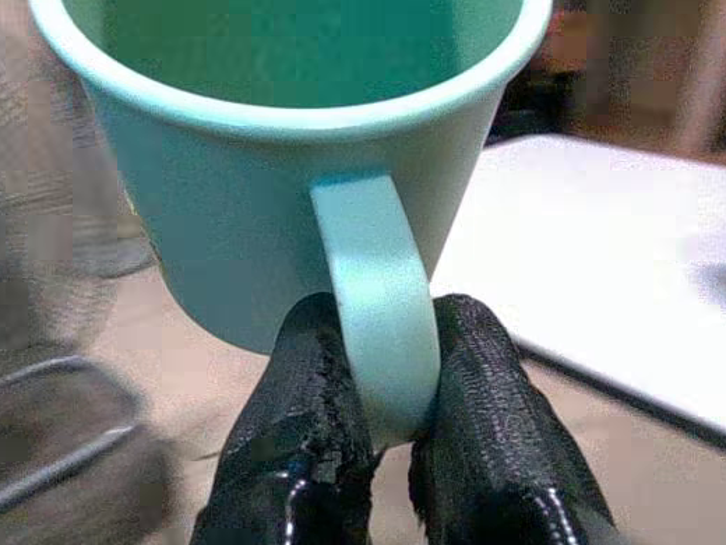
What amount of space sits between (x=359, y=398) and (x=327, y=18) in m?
0.11

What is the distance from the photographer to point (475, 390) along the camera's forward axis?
65 millimetres

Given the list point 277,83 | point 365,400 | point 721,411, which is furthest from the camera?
point 721,411

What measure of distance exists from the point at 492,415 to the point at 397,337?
16 mm

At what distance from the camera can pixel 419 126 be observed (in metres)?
0.08

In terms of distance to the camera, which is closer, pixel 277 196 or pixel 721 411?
pixel 277 196

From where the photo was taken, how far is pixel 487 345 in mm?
72

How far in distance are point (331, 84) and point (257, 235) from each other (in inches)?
2.68

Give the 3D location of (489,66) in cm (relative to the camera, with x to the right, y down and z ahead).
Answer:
(1.8, -2.9, 8.1)

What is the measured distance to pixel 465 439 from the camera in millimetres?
62

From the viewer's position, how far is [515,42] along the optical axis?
0.276ft

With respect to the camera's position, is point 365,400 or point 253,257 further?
point 253,257

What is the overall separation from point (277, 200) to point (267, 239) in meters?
0.01

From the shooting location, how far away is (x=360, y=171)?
0.265ft

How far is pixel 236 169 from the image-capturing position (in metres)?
0.08

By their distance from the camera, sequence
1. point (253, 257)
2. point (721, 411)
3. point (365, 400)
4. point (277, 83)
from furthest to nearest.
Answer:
point (721, 411)
point (277, 83)
point (253, 257)
point (365, 400)

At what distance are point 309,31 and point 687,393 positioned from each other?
0.985 ft

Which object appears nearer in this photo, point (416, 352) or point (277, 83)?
point (416, 352)

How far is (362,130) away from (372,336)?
0.03 meters

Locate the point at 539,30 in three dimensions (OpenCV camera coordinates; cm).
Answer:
(2.7, -3.7, 8.7)

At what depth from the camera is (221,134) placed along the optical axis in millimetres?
73

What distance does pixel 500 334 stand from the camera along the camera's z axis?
0.08 m

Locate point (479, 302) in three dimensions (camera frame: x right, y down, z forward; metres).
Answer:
(0.017, 0.004, 0.086)
